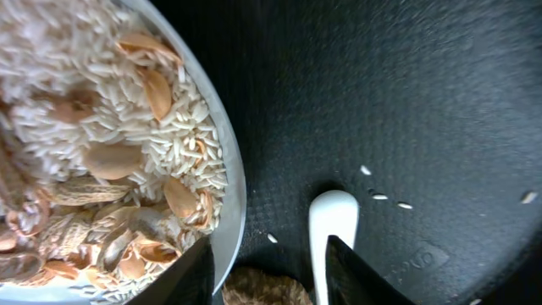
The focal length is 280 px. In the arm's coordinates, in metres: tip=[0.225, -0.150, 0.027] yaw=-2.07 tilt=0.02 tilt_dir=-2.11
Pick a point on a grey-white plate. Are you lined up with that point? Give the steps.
Grey-white plate: at (230, 161)
Going straight down, the gripper lands at: (268, 192)
Offset right in the picture ≈ -0.014 m
Offset up in the picture ≈ 0.023 m
Picture right, in the arm's axes = (cos(yaw), sin(yaw)) = (cos(-2.07), sin(-2.07)) = (-0.479, -0.878)
Picture up, in the arm's axes = (-sin(yaw), cos(yaw)) = (0.878, -0.479)
Move = offset right * picture right + offset up * picture up = -0.014 * (-0.479, -0.878) + 0.023 * (0.878, -0.479) = (0.027, 0.001) m
New position = tip + move = (0.225, -0.150) + (0.027, 0.001) = (0.252, -0.149) m
Length of the move = sqrt(0.027^2 + 0.001^2) = 0.027 m
Lined up (within 0.02 m)? 0.027 >= 0.02, so no
